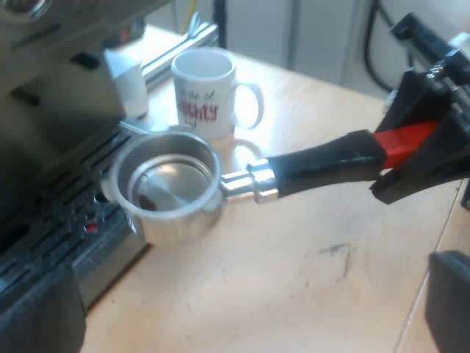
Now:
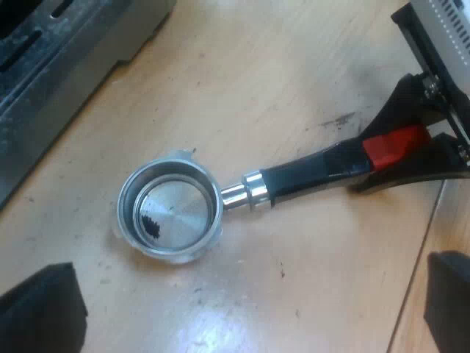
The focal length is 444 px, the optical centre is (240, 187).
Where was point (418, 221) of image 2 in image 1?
[396, 323]
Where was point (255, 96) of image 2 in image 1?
[269, 234]
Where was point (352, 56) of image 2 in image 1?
[343, 205]
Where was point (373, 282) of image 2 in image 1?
out of view
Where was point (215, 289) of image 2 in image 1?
out of view
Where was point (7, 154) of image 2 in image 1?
[102, 266]
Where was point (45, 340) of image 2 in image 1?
on the gripper
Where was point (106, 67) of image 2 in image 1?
hidden
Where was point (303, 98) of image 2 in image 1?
[305, 234]
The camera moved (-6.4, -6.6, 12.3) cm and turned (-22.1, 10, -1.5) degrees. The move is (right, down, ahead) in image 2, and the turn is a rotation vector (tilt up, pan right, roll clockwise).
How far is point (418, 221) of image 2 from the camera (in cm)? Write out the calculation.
Match in image 1: (396, 323)
Lens distortion: small
Corrected for the turn = (396, 323) rotated by (22.1, -10, 1.5) degrees = (307, 148)
Disparity in x = 307 - 418 = -111 px
Pixels from centre = 307 - 240 = 67 px
Depth = (focal length * move right - pixels from centre * move ahead) / disparity = (444 * (-6.4) - 67 * 12.3) / (-111) = (-2841.6 - 824.1) / (-111) = -3665.7 / (-111) = 33.0 cm
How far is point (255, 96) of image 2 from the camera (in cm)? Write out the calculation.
Match in image 1: (269, 234)
Lens distortion: small
Corrected for the turn = (269, 234) rotated by (22.1, -10, 1.5) degrees = (191, 58)
Disparity in x = 191 - 255 = -64 px
Pixels from centre = 191 - 240 = -49 px
Depth = (focal length * move right - pixels from centre * move ahead) / disparity = (444 * (-6.4) - (-49) * 12.3) / (-64) = (-2841.6 - (-602.7)) / (-64) = -2238.9 / (-64) = 35.0 cm
